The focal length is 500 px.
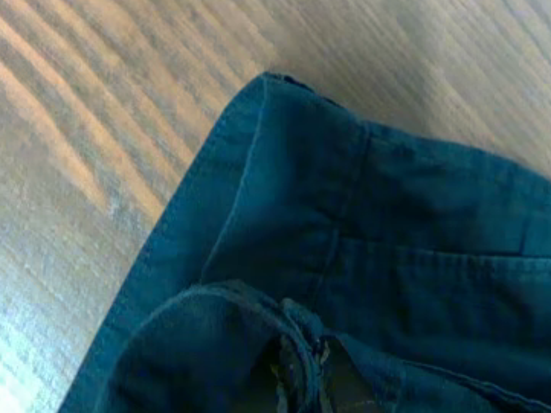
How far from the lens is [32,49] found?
0.170m

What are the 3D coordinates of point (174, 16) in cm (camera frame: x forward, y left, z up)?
(18.5, 3.7, 7.1)

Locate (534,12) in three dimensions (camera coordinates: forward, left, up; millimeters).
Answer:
(234, -129, 96)

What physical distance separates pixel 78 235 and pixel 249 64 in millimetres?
87

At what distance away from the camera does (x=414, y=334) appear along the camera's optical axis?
0.194 meters

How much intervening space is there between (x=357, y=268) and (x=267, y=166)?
0.053 metres

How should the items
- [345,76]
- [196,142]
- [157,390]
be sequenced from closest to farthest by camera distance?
[157,390] → [196,142] → [345,76]

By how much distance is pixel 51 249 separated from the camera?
0.163 meters

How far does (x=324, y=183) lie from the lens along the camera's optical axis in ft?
0.617

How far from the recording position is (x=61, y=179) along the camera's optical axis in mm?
166

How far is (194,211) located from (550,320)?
0.158 metres

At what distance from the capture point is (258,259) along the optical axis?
179mm

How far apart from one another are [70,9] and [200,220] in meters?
0.087

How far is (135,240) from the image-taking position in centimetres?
17.0

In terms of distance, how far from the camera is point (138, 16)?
0.181m

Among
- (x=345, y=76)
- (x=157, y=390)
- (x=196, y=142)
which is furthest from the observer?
(x=345, y=76)

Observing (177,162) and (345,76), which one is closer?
(177,162)

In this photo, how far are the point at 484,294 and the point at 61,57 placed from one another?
0.608ft

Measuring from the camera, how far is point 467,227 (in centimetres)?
20.4

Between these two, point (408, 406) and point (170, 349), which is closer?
point (170, 349)

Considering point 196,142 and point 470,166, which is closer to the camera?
point 196,142

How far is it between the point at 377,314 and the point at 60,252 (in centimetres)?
11.5

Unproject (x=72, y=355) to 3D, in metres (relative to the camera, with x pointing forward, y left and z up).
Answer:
(0.160, 0.063, -0.047)
